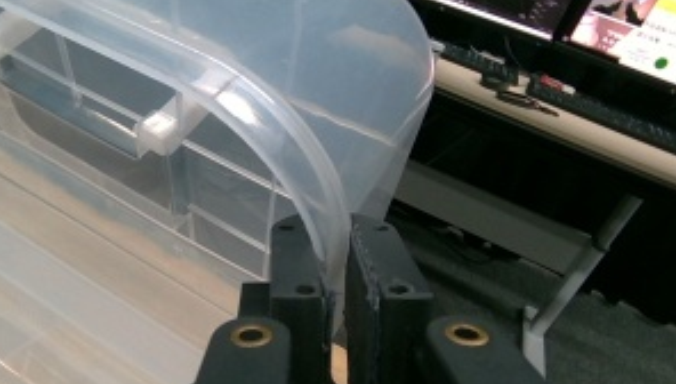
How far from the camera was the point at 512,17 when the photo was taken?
4.683 feet

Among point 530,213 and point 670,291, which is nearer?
point 530,213

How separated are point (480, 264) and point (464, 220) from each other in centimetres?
41.6

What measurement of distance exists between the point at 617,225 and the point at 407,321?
5.164 ft

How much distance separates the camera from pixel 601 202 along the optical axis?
1641mm

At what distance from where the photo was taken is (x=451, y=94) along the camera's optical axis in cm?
99.6

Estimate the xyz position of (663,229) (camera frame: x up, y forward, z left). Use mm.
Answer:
(-136, 1847, -1135)

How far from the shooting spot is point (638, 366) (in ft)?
5.69

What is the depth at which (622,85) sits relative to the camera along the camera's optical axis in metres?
1.43

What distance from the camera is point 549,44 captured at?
142.6 cm

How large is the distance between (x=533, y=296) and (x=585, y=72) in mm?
842

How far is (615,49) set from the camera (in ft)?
4.51

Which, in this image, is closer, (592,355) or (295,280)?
(295,280)

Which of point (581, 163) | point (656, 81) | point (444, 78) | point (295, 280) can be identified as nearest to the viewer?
point (295, 280)

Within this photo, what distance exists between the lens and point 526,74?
1.42 m

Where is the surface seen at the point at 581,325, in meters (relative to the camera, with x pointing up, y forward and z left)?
(-0.480, 1.835, -0.864)

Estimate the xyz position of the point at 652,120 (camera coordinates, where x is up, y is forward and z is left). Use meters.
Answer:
(0.186, 1.398, -0.820)

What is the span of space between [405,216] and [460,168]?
1.166 ft

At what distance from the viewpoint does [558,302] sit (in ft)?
5.23

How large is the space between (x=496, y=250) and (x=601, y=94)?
784mm

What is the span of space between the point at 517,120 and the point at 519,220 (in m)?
0.66

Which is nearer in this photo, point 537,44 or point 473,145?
point 537,44

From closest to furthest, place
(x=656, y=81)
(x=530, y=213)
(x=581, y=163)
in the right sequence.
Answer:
1. (x=581, y=163)
2. (x=656, y=81)
3. (x=530, y=213)
